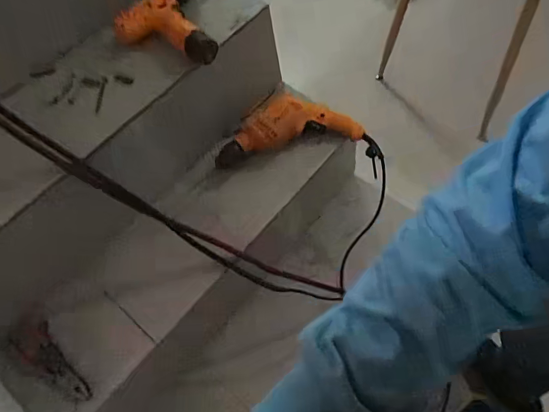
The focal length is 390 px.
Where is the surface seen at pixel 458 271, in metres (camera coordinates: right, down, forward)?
(0.120, 0.042, 0.246)

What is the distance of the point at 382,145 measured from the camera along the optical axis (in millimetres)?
2334

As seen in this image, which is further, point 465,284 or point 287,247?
point 287,247

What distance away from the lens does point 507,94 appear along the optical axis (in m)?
1.476

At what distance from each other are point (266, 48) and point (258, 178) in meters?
0.284

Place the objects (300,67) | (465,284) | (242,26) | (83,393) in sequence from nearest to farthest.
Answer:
(465,284)
(83,393)
(242,26)
(300,67)

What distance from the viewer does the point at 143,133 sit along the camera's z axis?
774mm

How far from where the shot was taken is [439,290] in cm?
24.5

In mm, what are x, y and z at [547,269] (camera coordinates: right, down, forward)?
(177, 41, 238)

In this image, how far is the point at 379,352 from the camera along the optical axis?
24.4 centimetres

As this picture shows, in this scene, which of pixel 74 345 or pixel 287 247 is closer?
pixel 74 345

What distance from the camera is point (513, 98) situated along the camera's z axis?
1487 mm

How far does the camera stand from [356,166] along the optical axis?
1071 mm

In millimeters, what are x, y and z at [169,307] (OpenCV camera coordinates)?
(-200, 197, 793)

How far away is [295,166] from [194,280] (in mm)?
326

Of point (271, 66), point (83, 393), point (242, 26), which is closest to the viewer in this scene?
point (83, 393)

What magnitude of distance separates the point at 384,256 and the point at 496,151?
114 millimetres

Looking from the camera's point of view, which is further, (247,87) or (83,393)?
(247,87)

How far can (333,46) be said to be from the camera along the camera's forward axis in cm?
175.7

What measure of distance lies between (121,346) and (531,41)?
5.466ft

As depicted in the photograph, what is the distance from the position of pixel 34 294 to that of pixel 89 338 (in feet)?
0.439

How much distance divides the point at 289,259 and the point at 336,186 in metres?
0.244

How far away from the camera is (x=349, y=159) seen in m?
1.066
